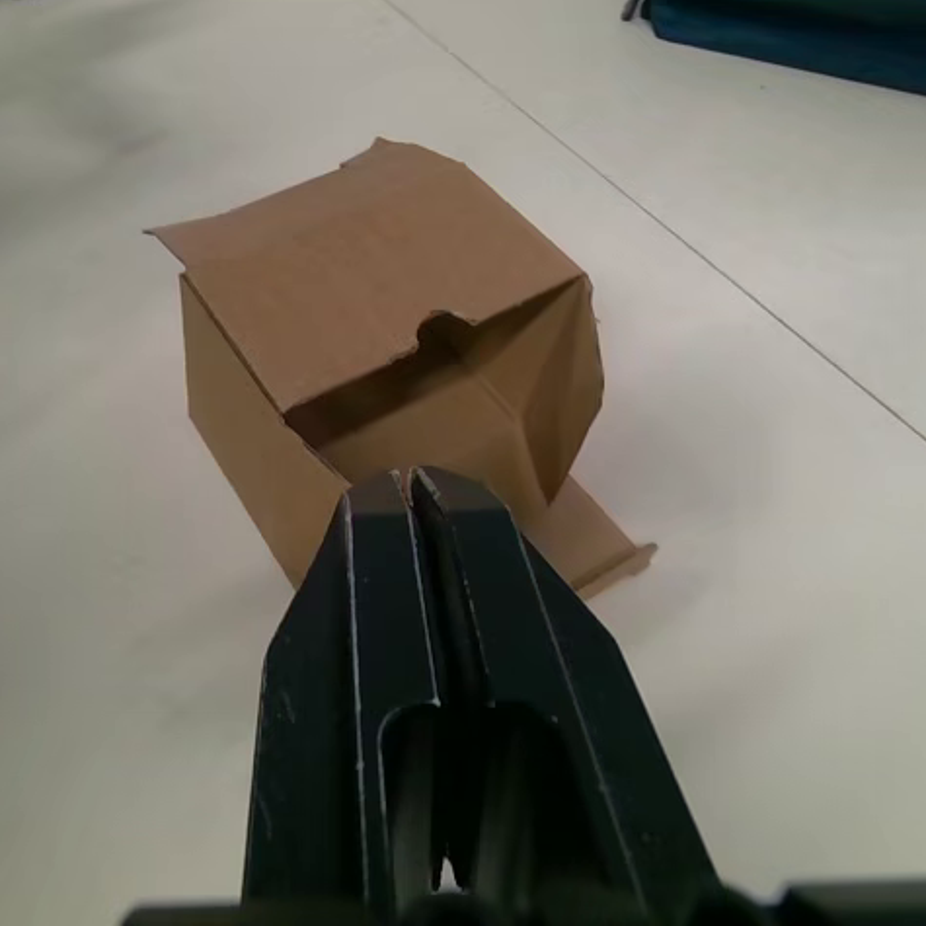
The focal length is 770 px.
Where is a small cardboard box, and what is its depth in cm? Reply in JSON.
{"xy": [379, 316], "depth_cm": 20.8}
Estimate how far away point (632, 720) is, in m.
0.060
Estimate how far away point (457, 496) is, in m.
0.081
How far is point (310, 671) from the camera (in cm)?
6.3
